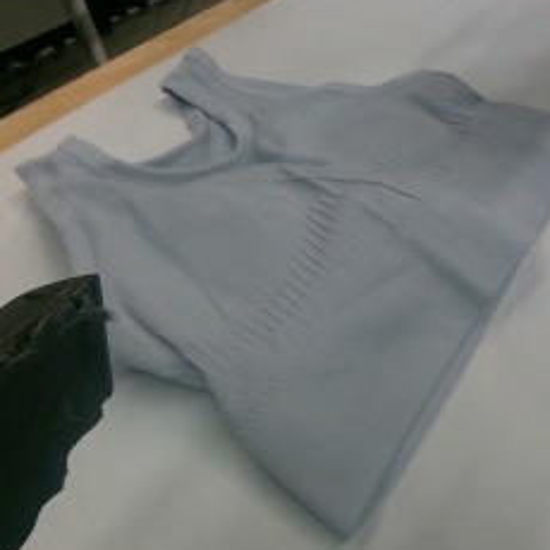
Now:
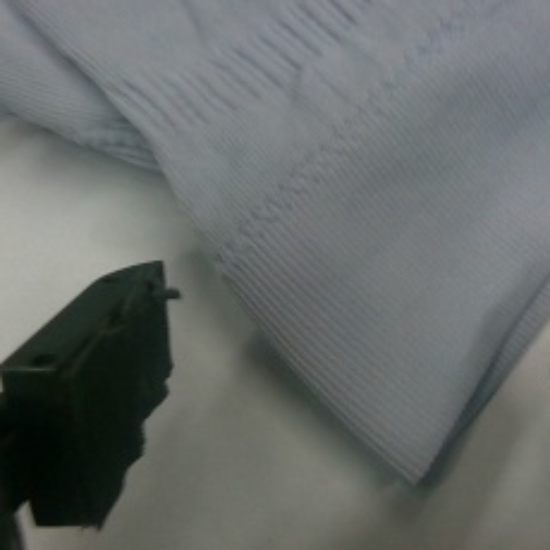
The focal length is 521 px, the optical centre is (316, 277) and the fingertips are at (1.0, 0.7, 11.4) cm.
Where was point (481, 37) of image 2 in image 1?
[359, 307]
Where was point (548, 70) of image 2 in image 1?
[397, 317]
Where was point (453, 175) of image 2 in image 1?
[355, 373]
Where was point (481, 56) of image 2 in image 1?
[361, 315]
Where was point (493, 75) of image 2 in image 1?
[368, 323]
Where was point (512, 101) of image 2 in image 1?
[381, 334]
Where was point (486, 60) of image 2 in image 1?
[364, 317]
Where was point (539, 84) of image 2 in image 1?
[393, 325]
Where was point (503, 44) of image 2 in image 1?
[371, 308]
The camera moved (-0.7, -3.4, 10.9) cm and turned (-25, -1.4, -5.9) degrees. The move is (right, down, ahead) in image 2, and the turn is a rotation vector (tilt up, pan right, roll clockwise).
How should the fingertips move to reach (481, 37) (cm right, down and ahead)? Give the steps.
In image 1: (359, 307)
Lens distortion: small
Without the rotation = (359, 307) rotated by (25, 1.4, 5.9) degrees = (385, 75)
Parallax in x = 385 − 481 = -96 px
Pixels from centre = 385 − 316 = 69 px
Depth = (focal length × move right − pixels from centre × move ahead) / parallax = (521 × (-0.7) − 69 × 10.9) / (-96) = (-364.7 − 752.1) / (-96) = -1116.8 / (-96) = 11.6 cm
Right of the camera = (x − centre x) × depth / focal length = (481 − 316) × 11.6 / 521 = 3.7 cm
Down from the camera = (y − centre y) × depth / focal length = (37 − 277) × 11.6 / 521 = -5.3 cm
From the fingertips = (right, down, depth) − fingertips = (3.7, -5.3, 11.6) − (1.0, 0.7, 11.4) = (2.7, -6.0, 0.2) cm
Would closing now pinch that exact spot? no
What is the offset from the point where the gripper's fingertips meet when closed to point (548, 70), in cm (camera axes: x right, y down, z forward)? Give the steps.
In image 1: (397, 317)
Lens distortion: small
Without the rotation = (397, 317) rotated by (25, 1.4, 5.9) degrees = (423, 91)
Parallax in x = 423 − 548 = -125 px
Pixels from centre = 423 − 316 = 107 px
Depth = (focal length × move right − pixels from centre × move ahead) / parallax = (521 × (-0.7) − 107 × 10.9) / (-125) = (-364.7 − 1166.3) / (-125) = -1531 / (-125) = 12.2 cm
Right of the camera = (x − centre x) × depth / focal length = (548 − 316) × 12.2 / 521 = 5.4 cm
Down from the camera = (y − centre y) × depth / focal length = (70 − 277) × 12.2 / 521 = -4.8 cm
From the fingertips = (right, down, depth) − fingertips = (5.4, -4.8, 12.2) − (1.0, 0.7, 11.4) = (4.4, -5.5, 0.8) cm
Would closing now pinch that exact spot? no
